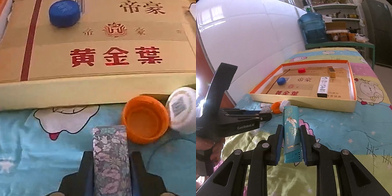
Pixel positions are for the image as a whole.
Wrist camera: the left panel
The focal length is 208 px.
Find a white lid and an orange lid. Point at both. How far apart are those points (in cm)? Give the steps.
White lid: pixel (187, 109), depth: about 12.4 cm
Orange lid: pixel (144, 119), depth: about 14.1 cm
Difference across the image: about 2.6 cm
Depth difference = 14.1 - 12.4 = 1.7 cm
Straight-line distance = sqrt(difference across the image^2 + depth difference^2) = sqrt(2.6^2 + 1.7^2) = 3.1 cm
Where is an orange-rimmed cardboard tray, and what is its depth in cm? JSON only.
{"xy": [139, 90], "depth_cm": 13.5}
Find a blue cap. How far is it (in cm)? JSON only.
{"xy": [65, 13], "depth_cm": 17.4}
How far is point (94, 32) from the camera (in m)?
0.183
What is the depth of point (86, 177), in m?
0.096
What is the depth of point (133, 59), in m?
0.171
